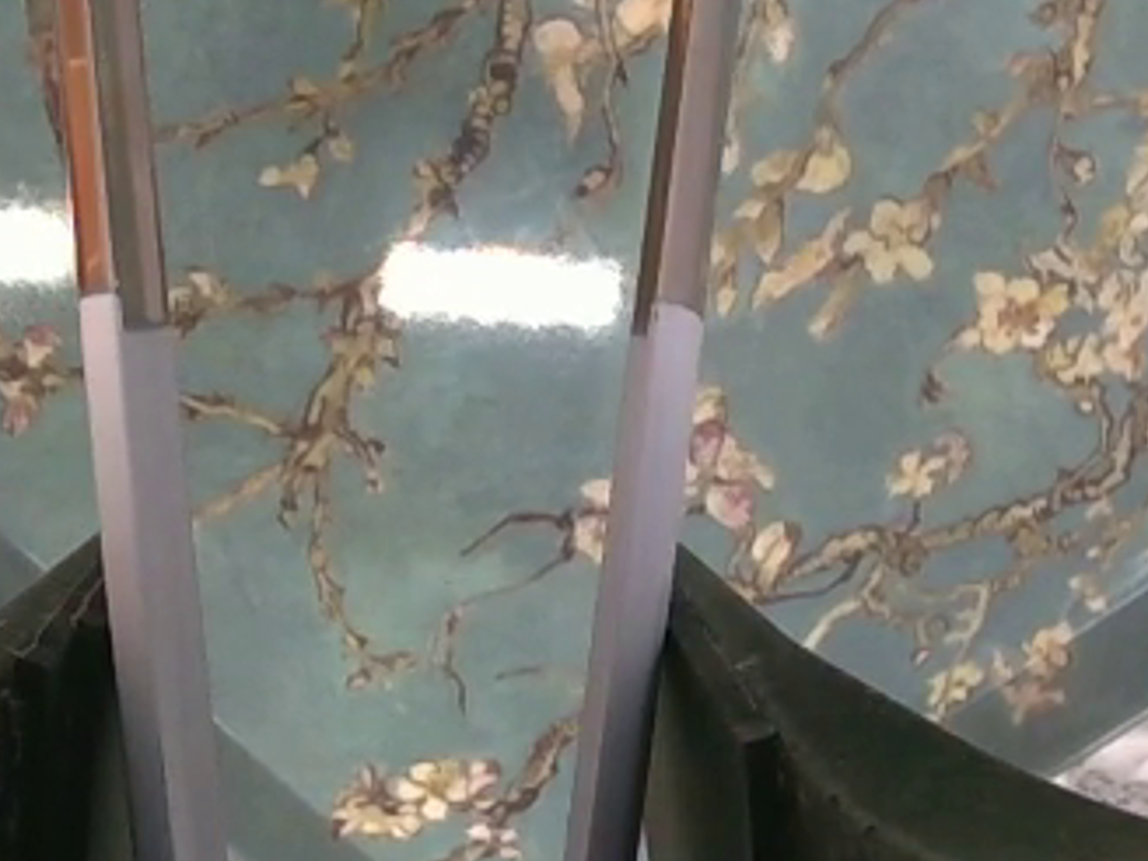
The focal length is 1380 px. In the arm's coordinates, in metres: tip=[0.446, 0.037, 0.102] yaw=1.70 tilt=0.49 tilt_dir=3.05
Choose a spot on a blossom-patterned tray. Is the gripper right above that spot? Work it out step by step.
Blossom-patterned tray: at (1139, 313)
Going straight down, the gripper lands at: (365, 314)
Offset right in the image: about 0.133 m
Offset up in the image: about -0.008 m
Image right, in the arm's axes = (cos(yaw), sin(yaw)) = (cos(1.70), sin(1.70)) = (-0.129, 0.992)
Image up, in the arm's axes = (-sin(yaw), cos(yaw)) = (-0.992, -0.129)
Move = offset right * image right + offset up * image up = 0.133 * (-0.129, 0.992) + (-0.008) * (-0.992, -0.129) = (-0.009, 0.133) m
Goal = tip + move = (0.446, 0.037) + (-0.009, 0.133) = (0.437, 0.170) m
Length of the move = sqrt((-0.009)^2 + 0.133^2) = 0.133 m
Lined up (within 0.02 m)? 0.133 >= 0.02, so no
